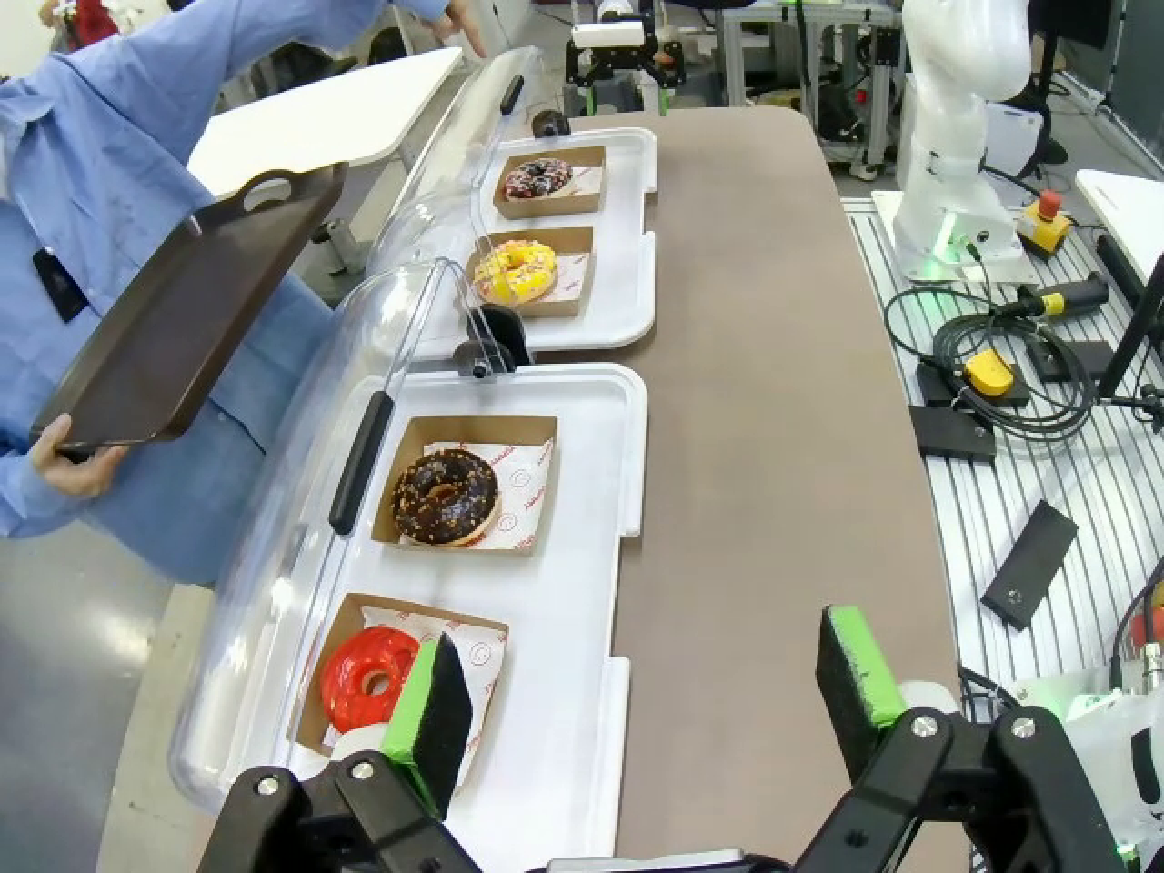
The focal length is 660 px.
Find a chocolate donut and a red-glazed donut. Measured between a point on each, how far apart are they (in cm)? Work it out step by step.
Chocolate donut: pixel (446, 499), depth ≈ 54.1 cm
Red-glazed donut: pixel (382, 653), depth ≈ 45.9 cm
Difference in the image plane ≈ 11.5 cm
Depth difference = 54.1 - 45.9 = 8.2 cm
Distance = √(difference in the image plane² + depth difference²) = √(11.5² + 8.2²) = 14.1 cm
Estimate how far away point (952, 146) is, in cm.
72.8
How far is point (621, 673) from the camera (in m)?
0.437
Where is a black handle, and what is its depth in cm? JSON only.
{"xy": [361, 459], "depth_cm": 35.4}
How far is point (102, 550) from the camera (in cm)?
173.3
